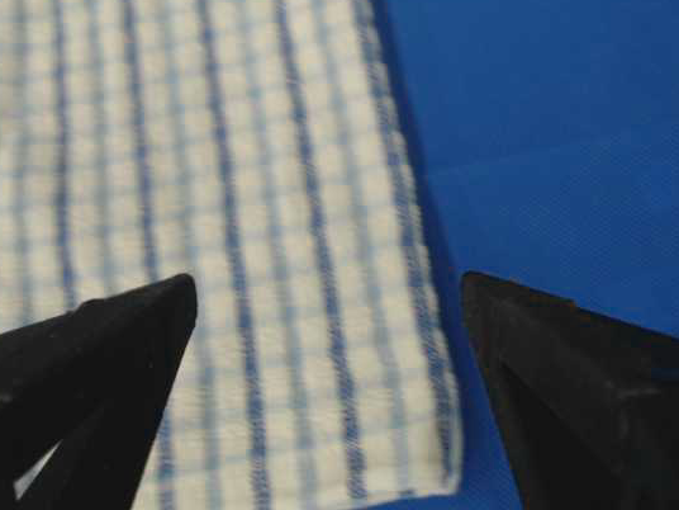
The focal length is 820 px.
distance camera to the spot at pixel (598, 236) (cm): 24.2
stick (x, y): Not visible
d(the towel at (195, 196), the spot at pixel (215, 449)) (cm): 8.0
